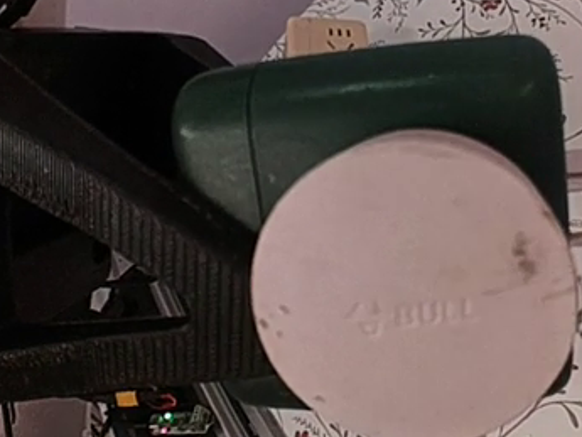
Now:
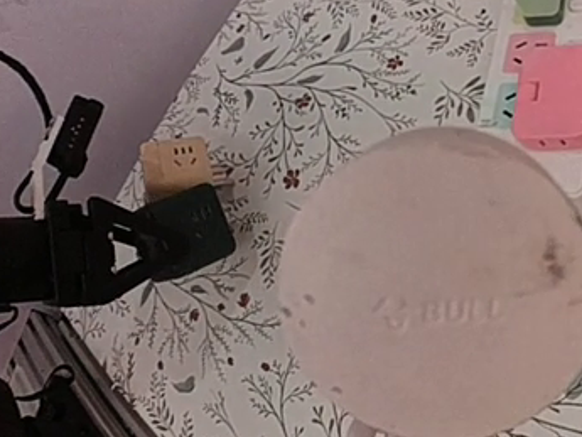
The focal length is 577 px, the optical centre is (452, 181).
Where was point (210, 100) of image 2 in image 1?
out of view
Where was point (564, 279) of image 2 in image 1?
moved
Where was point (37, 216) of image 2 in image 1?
moved
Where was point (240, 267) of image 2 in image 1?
hidden
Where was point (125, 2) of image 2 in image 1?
out of view
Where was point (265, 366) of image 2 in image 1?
hidden
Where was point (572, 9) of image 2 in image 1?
out of view
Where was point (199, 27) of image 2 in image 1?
out of view
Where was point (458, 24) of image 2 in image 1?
out of view
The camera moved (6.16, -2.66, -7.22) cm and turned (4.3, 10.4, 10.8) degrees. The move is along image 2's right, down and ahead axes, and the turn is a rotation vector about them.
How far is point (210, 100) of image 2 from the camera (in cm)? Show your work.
In image 1: out of view, so can't triangulate
Estimated depth ~ 54.9 cm
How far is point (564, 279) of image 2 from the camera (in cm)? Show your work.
In image 1: it moved, so can't triangulate
Estimated depth ~ 5.8 cm
